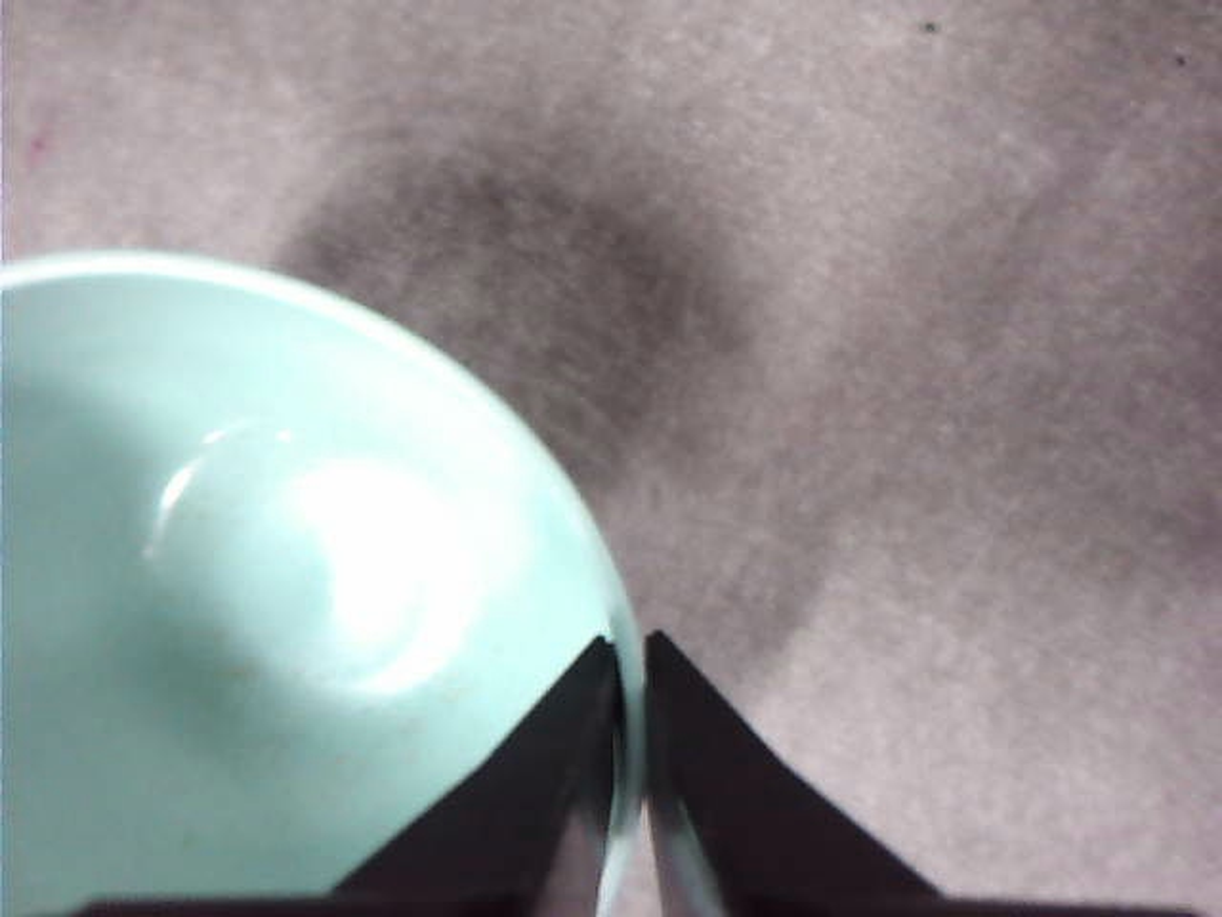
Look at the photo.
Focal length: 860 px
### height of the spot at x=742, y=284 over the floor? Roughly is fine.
0 centimetres

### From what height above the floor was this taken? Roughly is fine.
14 centimetres

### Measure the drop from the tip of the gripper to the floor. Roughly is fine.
3 centimetres

